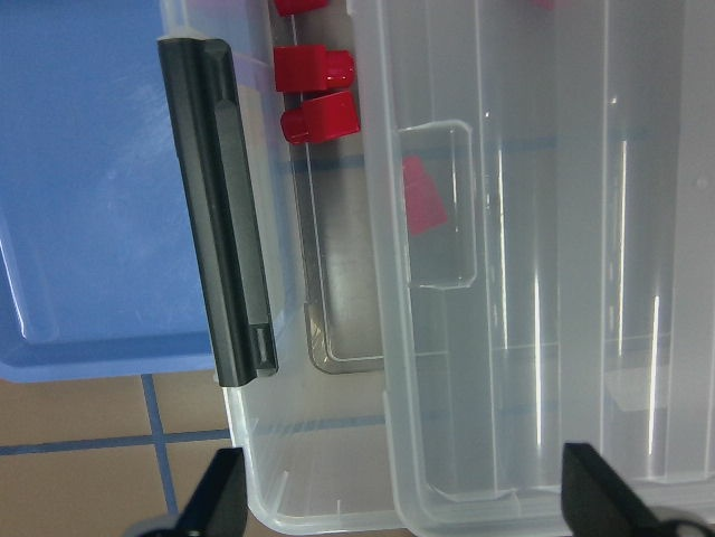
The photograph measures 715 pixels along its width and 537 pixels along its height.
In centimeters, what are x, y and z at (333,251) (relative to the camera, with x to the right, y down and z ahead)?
(-2.3, -1.7, 44.6)

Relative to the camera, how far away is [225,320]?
275 millimetres

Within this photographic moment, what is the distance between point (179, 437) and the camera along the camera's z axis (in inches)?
19.15

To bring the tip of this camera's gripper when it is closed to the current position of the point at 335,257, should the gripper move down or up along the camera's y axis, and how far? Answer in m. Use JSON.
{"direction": "up", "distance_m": 0.068}

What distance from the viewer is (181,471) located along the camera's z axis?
1.623 feet

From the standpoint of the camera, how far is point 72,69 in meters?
0.410

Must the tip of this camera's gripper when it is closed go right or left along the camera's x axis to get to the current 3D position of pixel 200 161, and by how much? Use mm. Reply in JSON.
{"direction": "left", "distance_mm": 91}

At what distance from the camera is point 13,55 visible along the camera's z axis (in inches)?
16.05

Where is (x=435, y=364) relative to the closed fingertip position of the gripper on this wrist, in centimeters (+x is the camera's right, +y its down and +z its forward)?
(5.5, 2.7, 31.1)

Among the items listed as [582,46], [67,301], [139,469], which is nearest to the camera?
[582,46]

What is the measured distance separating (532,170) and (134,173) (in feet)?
1.084

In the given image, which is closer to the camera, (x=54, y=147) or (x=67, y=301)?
(x=54, y=147)

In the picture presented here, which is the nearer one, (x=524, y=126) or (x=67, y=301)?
(x=524, y=126)

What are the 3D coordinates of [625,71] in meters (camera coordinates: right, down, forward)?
(0.212, -0.160, 0.414)

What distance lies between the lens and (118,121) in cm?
42.0

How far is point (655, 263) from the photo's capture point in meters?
0.451

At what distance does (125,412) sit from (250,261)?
11.52 inches

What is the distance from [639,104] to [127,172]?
42.3 cm

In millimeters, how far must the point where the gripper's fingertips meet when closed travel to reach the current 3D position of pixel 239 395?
151

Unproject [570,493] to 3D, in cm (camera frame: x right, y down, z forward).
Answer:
(5.7, 6.0, 14.0)

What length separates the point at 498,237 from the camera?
44.5cm

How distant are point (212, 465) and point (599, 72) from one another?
418 mm

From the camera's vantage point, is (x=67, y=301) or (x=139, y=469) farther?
(x=139, y=469)

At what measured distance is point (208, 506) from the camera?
0.375ft

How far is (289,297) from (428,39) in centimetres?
23.2

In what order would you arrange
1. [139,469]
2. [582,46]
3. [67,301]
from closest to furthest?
[582,46], [67,301], [139,469]

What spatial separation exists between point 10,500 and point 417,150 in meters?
0.510
